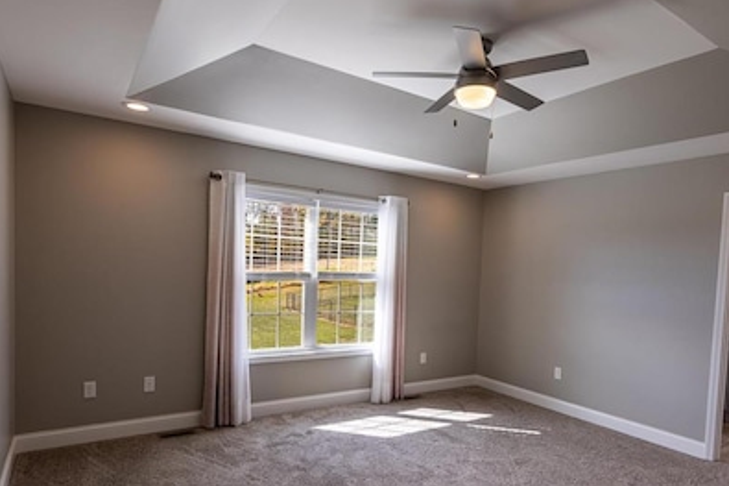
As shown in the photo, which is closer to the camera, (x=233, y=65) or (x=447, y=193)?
(x=233, y=65)

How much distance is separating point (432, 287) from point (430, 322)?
14.9 inches

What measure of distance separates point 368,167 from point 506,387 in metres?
2.76

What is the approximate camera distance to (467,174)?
4952mm

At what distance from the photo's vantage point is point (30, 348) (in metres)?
3.29

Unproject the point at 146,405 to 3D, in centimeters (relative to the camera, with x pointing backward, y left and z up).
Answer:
(-367, 168, -126)

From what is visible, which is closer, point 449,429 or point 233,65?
point 233,65

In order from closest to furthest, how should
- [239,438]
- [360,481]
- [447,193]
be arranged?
[360,481] < [239,438] < [447,193]

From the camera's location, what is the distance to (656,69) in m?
3.24

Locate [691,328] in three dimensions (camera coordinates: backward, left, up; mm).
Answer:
(-3821, -2560, -682)

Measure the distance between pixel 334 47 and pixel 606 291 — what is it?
3.13 m

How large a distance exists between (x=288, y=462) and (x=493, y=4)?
299cm

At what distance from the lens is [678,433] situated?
3785 millimetres

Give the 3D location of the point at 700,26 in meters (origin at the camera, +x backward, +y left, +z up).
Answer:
(-2.55, -1.64, 1.04)

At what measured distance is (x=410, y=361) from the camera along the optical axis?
5.11m

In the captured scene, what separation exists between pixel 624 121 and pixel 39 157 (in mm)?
4051

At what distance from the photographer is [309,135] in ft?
12.5

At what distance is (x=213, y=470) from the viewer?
306 cm

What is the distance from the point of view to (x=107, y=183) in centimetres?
359

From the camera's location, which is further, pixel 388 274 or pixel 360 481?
pixel 388 274

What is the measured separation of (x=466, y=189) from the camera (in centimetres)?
555

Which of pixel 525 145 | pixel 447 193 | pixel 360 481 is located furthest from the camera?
pixel 447 193

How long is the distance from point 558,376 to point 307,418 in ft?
8.12
